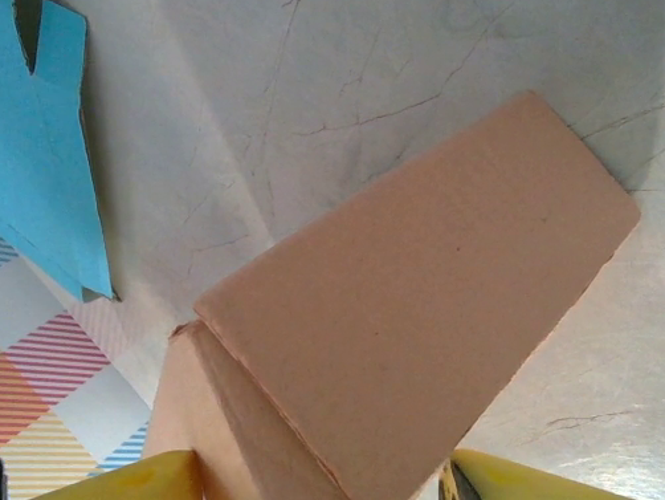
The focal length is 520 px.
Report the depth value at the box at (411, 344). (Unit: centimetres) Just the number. 8.4
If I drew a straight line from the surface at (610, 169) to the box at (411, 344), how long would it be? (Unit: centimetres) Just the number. 7.6
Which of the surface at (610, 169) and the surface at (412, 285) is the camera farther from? surface at (610, 169)
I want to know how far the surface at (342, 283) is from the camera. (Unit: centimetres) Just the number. 8.4
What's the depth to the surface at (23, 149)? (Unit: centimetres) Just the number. 30.1
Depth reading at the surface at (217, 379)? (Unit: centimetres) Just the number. 7.4
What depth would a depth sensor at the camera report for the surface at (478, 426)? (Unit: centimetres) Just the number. 21.3
